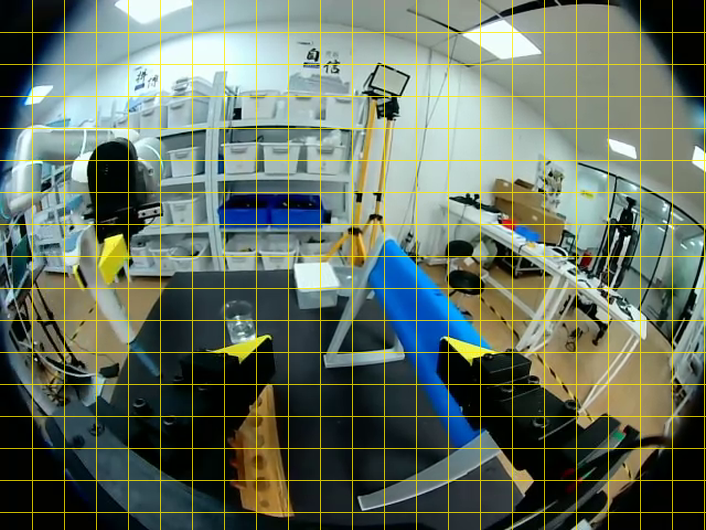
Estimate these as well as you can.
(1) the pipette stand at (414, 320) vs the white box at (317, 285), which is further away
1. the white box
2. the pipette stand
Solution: 1
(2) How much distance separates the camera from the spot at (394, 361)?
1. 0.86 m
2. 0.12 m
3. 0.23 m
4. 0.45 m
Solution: 4
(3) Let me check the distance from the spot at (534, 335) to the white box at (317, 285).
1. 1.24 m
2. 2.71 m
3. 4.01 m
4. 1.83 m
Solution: 4
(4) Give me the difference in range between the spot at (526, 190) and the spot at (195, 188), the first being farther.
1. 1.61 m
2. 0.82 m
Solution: 2
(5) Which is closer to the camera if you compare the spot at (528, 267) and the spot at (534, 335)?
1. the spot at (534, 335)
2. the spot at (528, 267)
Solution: 1
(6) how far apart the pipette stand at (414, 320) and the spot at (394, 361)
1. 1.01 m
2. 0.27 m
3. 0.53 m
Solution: 2
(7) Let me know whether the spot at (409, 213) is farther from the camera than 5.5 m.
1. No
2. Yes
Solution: 1
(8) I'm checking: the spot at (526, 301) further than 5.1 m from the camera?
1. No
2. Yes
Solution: 1
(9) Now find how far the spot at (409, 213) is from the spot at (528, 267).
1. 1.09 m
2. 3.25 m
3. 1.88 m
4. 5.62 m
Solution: 3
